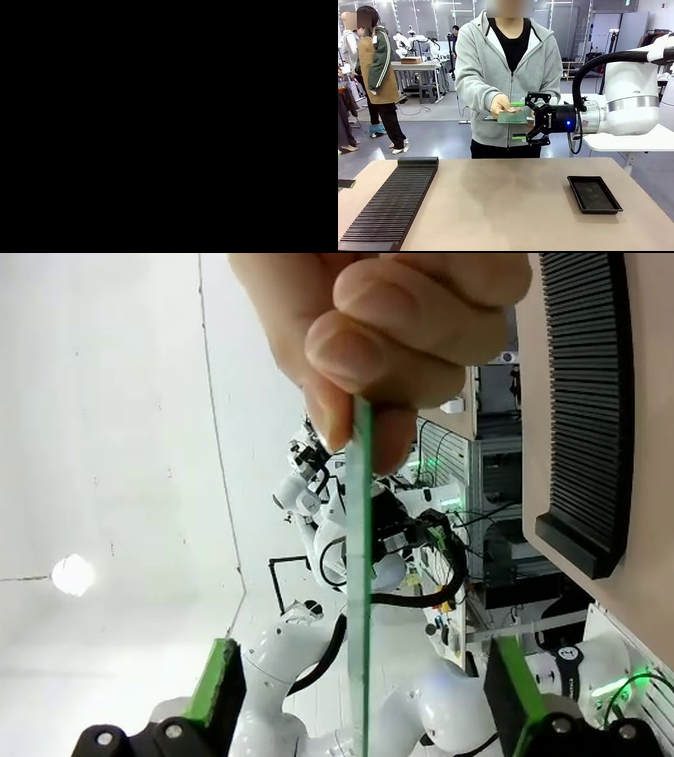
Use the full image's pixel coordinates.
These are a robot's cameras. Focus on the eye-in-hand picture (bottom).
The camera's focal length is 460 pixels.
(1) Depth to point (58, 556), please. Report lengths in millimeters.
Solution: about 4974 mm
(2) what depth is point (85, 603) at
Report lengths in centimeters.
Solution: about 525.1 cm
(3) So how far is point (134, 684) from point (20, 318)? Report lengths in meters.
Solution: about 4.364 m
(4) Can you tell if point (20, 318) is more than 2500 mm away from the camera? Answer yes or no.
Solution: yes
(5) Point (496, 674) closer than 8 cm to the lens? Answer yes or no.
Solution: no
